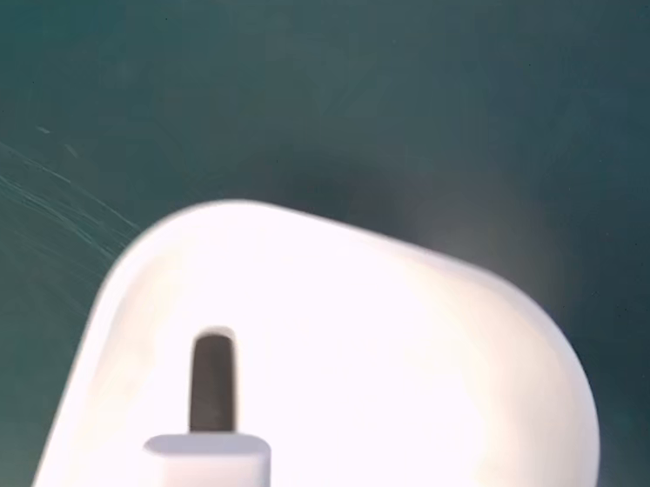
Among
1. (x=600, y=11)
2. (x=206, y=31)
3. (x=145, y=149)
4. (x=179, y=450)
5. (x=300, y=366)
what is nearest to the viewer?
(x=179, y=450)

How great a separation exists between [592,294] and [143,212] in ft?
0.67

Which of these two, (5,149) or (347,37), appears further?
(347,37)

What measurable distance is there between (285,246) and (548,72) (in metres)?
0.17

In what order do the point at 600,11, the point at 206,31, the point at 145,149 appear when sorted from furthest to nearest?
the point at 600,11 > the point at 206,31 > the point at 145,149

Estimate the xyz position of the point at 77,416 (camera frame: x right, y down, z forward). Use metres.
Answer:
(-0.082, 0.053, 0.177)

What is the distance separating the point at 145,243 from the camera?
197 mm

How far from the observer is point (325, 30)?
0.31 metres

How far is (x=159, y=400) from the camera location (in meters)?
0.24

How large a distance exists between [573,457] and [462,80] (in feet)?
0.57

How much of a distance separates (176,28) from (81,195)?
0.10 meters

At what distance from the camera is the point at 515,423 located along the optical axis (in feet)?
0.80

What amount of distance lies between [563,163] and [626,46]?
66 millimetres

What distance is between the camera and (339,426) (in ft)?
0.83

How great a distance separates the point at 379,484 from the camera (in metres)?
0.25

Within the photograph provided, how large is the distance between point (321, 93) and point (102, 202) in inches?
4.63

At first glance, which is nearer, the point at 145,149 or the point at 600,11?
the point at 145,149

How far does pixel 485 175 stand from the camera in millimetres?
303

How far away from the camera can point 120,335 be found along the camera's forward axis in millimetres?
195

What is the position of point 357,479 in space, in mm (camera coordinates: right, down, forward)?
(12, 93, 248)

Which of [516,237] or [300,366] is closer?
[300,366]

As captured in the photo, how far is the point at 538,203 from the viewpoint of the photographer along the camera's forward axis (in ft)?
0.99

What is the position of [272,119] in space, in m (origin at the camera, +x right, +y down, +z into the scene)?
(-0.028, -0.055, 0.295)
